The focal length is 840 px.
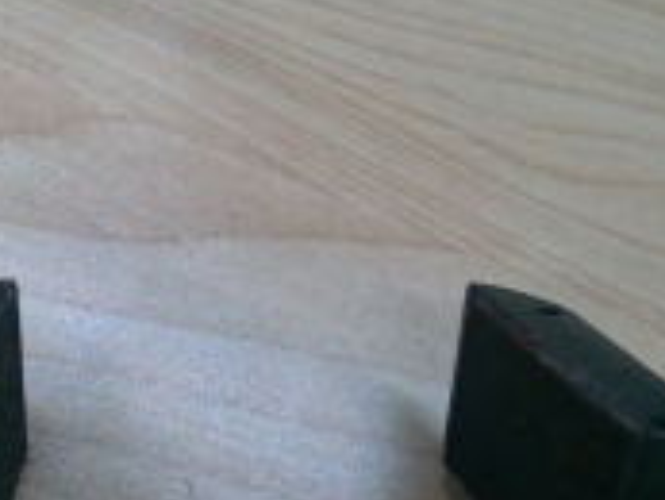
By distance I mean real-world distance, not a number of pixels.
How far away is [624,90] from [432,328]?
63mm

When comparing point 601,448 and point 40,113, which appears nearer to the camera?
point 601,448

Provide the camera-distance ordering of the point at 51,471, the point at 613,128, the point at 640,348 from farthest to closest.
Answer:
the point at 613,128 > the point at 640,348 > the point at 51,471

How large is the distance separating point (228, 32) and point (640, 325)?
0.268ft

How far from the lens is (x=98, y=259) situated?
0.392 ft

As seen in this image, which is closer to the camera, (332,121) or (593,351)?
(593,351)

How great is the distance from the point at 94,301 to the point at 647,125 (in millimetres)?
98

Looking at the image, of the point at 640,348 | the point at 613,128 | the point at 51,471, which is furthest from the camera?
the point at 613,128

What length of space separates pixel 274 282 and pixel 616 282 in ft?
0.169

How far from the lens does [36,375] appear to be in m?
0.107

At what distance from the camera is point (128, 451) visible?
0.341ft

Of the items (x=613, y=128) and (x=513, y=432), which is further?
(x=613, y=128)

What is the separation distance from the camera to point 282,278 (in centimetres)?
12.3

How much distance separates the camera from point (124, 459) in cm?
10.3

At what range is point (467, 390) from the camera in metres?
0.096

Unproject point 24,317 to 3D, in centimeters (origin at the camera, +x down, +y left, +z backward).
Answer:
(0.9, 4.3, -11.2)

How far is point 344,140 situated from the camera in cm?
14.1

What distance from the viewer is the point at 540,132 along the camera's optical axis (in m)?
0.149

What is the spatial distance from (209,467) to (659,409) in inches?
2.13

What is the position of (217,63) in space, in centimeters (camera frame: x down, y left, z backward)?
(-3.2, 2.0, -14.5)

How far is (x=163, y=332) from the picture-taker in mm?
115

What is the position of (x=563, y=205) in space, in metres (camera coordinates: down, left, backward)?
(-0.007, -0.035, -0.141)
